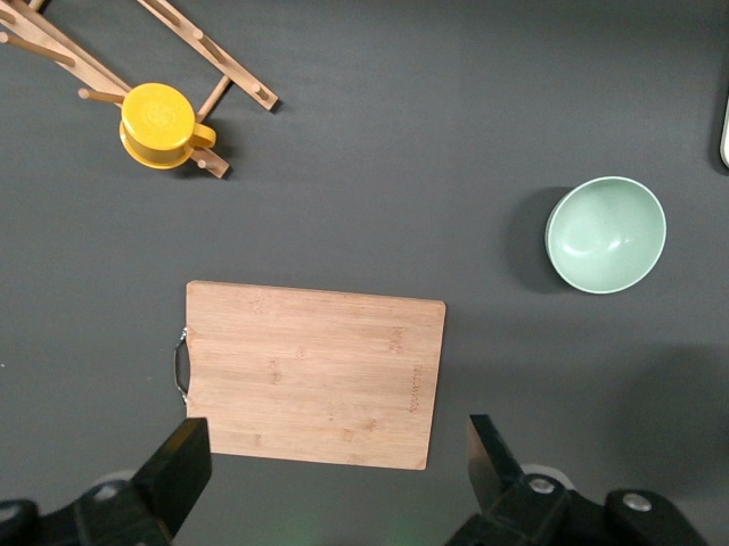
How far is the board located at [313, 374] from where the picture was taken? 0.581 m.
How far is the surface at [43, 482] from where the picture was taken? 0.630 m.
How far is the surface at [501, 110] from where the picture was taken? 0.528 m.
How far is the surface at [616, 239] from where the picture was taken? 0.543 m.
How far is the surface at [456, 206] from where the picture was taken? 0.550 m.
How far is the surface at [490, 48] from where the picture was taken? 0.515 m.
